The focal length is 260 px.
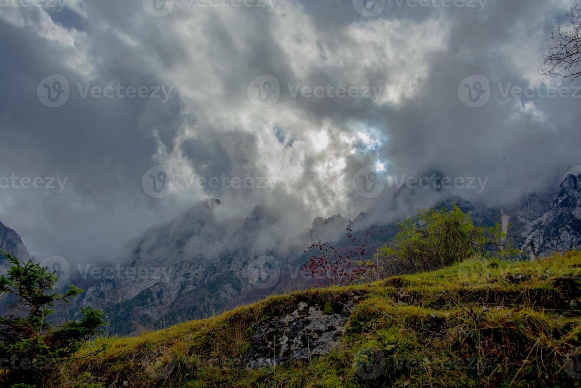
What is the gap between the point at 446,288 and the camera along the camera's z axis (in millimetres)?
5262

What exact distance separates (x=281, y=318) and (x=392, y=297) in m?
2.58

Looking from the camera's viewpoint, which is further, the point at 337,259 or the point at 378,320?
the point at 337,259

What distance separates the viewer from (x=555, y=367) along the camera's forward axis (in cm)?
298

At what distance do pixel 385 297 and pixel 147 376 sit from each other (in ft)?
17.2

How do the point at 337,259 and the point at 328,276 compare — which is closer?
the point at 328,276

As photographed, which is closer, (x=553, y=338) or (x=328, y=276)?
(x=553, y=338)

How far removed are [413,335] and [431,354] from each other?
43cm

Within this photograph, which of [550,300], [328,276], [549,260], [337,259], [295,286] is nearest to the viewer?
[550,300]

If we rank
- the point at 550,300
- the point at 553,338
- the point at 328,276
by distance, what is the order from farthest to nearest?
the point at 328,276 → the point at 550,300 → the point at 553,338

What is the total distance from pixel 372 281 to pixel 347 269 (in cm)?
227

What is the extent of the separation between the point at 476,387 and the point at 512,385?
377 mm

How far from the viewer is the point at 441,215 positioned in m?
18.2

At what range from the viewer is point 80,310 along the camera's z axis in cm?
448

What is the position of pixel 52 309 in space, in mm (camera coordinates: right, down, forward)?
(-4399, 2128, 4727)

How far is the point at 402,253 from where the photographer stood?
44.8 ft

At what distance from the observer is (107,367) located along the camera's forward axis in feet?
18.4

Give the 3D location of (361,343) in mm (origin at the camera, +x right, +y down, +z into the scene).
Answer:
(1268, 2667, 4574)

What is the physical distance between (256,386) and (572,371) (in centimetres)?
444

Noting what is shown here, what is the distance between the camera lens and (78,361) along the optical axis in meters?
5.39

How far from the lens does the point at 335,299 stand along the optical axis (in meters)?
6.08

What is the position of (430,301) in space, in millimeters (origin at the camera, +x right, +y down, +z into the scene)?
(2793, 2143, 5129)

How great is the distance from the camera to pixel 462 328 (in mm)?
3908
